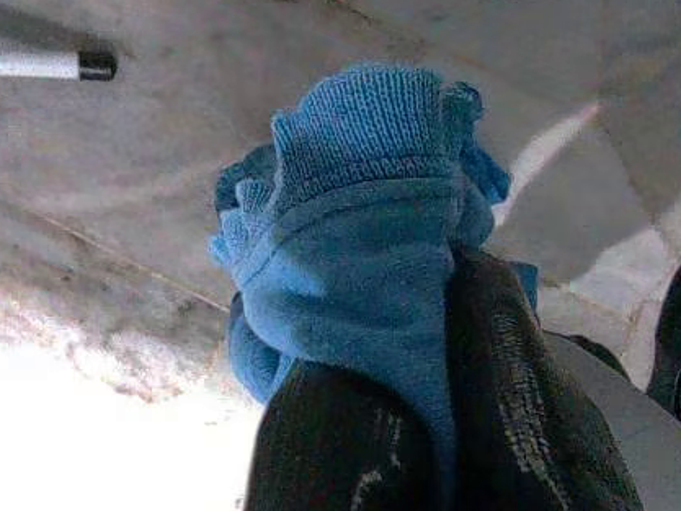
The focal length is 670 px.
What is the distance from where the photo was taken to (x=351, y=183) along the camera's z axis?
0.261 ft

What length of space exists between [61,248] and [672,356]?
590 millimetres

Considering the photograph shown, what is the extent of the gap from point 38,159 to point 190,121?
146 mm

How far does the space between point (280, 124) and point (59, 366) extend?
629 mm

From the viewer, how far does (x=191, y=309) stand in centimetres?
63.9

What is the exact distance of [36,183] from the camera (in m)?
0.628

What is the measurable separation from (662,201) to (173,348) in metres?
0.492

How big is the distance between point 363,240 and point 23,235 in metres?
0.633

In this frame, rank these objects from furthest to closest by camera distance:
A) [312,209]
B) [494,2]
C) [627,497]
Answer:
[494,2]
[312,209]
[627,497]

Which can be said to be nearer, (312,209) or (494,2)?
(312,209)

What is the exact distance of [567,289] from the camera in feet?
2.083

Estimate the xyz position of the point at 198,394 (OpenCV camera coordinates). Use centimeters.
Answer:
(-13.6, 13.4, 64.8)

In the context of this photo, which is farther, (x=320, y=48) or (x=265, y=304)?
(x=320, y=48)

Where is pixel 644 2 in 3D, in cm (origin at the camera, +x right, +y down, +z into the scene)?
(28.9, -24.1, 60.8)

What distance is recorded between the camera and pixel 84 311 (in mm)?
640

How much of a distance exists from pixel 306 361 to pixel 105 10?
2.072ft

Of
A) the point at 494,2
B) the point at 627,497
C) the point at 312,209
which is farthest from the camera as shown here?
the point at 494,2

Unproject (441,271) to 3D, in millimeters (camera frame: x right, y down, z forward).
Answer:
(12, 2, 77)

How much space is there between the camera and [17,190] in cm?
62.9

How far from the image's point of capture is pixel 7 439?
653mm

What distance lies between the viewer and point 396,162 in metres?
0.081

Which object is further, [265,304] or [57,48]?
[57,48]

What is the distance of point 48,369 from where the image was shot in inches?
25.45
